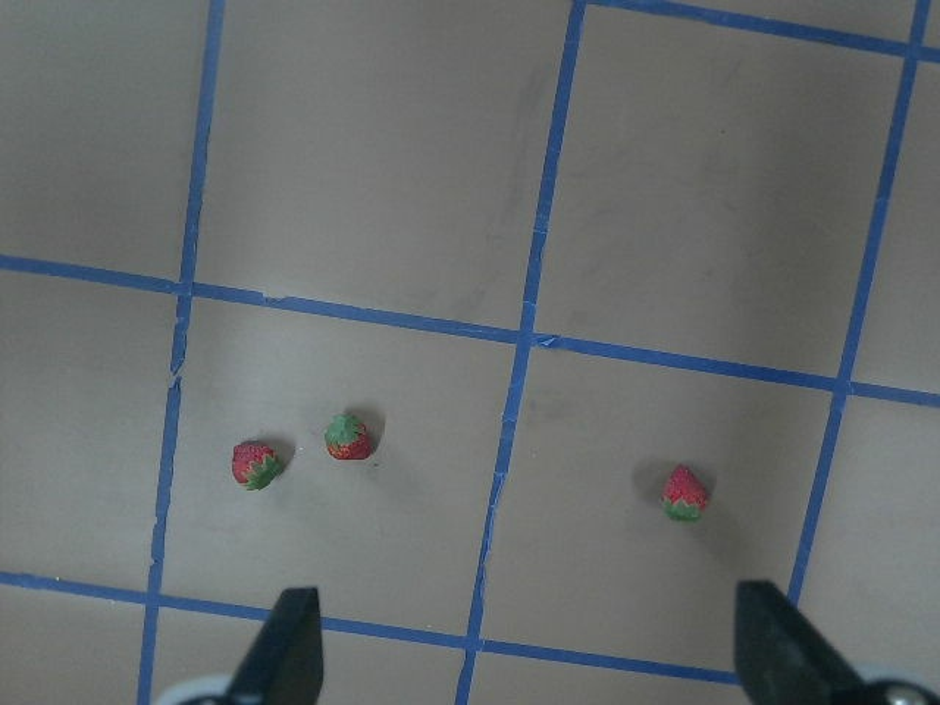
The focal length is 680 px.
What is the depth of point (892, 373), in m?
0.50
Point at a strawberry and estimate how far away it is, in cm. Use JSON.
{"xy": [347, 439], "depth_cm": 46.9}
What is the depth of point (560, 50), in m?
0.47
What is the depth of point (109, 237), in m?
0.48
